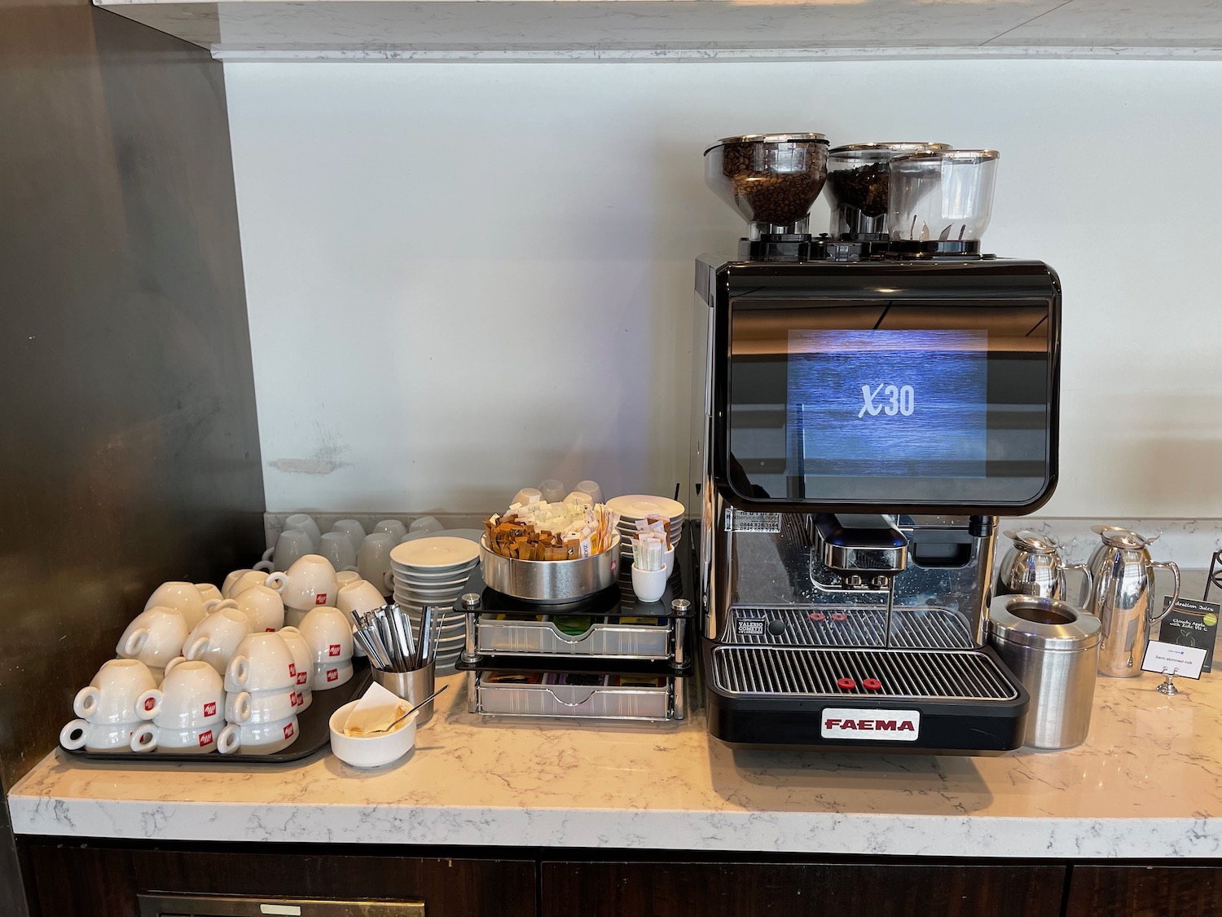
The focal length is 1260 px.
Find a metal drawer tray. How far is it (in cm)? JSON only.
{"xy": [573, 645], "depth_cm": 156.4}
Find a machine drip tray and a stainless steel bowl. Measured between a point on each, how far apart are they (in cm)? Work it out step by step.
Machine drip tray: pixel (862, 699), depth ≈ 141.7 cm
Stainless steel bowl: pixel (550, 575), depth ≈ 156.7 cm
Gap in the image plane ≈ 38.0 cm
Depth gap = 156.7 − 141.7 = 15.0 cm
Total distance = √(gap in the image plane² + depth gap²) = √(38.0² + 15.0²) = 40.9 cm
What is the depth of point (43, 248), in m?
1.49
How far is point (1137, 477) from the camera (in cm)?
201.4
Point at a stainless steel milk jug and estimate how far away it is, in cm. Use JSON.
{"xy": [1126, 598], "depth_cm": 170.2}
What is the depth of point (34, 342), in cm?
147.2
